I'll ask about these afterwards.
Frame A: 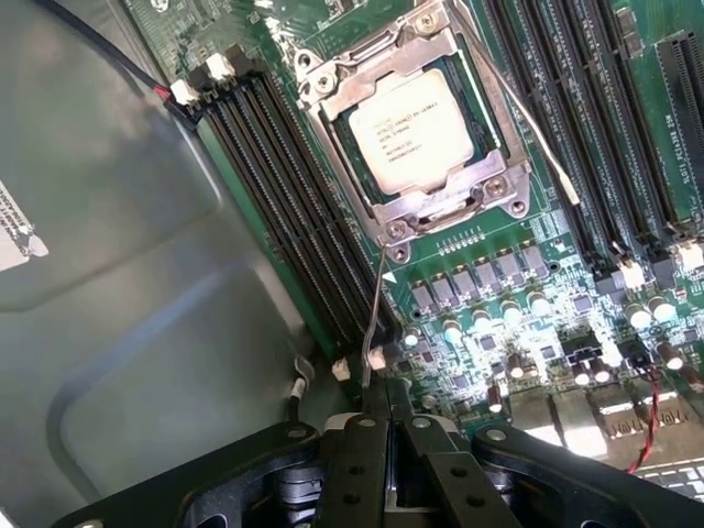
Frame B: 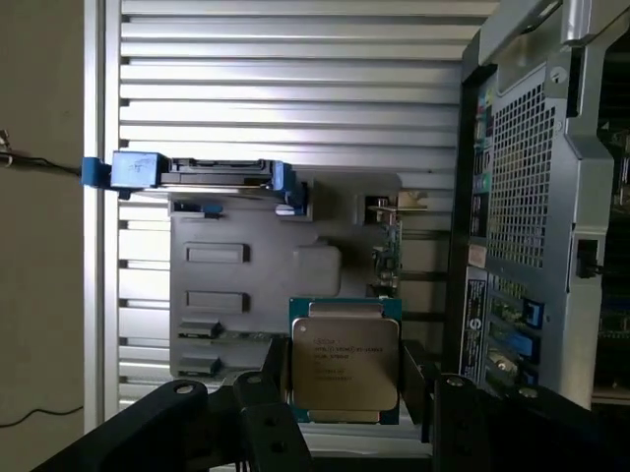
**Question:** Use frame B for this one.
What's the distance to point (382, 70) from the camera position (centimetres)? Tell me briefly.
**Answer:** Depth: 35 cm.

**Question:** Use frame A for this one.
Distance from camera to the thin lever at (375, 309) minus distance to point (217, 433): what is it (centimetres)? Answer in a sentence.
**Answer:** The gap is 5 cm.

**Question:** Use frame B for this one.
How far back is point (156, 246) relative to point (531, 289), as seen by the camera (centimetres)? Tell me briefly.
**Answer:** Roughly 14 cm farther from the camera.

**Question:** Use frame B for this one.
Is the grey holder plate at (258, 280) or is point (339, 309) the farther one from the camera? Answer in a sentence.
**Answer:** The grey holder plate at (258, 280), it's more distant.

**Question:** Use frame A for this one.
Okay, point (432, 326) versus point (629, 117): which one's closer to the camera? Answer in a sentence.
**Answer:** That's point (629, 117).

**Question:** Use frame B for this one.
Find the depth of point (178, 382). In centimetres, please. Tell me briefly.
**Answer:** Maybe 10 cm.

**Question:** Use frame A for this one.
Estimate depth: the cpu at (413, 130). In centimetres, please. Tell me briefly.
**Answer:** Maybe 18 cm.

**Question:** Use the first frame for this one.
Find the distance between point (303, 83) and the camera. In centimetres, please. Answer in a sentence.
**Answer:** That's 18 cm.

